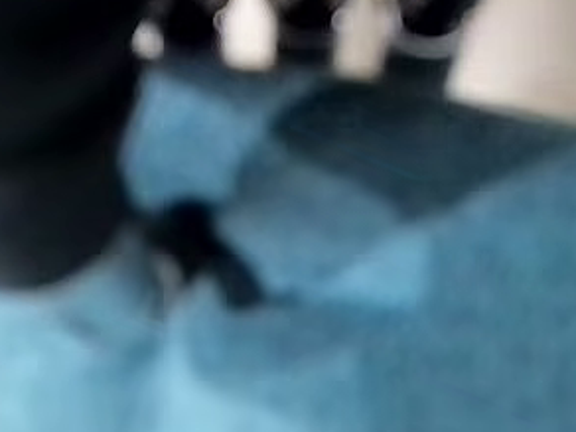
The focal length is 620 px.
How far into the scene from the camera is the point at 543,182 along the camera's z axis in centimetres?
8.7

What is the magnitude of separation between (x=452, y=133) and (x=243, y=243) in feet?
0.117

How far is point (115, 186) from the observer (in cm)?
7.2

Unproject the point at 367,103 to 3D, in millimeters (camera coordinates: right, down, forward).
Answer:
(12, -17, 97)

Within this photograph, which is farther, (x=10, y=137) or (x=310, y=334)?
(x=310, y=334)

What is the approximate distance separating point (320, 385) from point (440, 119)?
4.3 cm

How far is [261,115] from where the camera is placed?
0.099 metres

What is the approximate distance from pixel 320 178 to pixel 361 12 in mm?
32

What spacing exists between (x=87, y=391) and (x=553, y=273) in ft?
0.246

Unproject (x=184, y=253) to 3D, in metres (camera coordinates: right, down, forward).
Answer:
(-0.017, 0.006, 0.101)

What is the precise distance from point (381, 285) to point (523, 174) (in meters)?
0.025

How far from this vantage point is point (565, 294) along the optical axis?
0.288ft

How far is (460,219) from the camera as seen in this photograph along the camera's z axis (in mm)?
89

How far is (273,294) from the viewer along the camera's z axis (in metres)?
0.098

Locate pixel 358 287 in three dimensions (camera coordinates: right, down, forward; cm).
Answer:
(1.1, 1.1, 9.4)

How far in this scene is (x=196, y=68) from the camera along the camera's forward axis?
104mm

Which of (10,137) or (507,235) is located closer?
(10,137)

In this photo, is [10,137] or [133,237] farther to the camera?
[133,237]

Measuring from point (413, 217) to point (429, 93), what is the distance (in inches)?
0.80

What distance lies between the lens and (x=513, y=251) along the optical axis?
8.8 centimetres

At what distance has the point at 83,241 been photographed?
0.074m
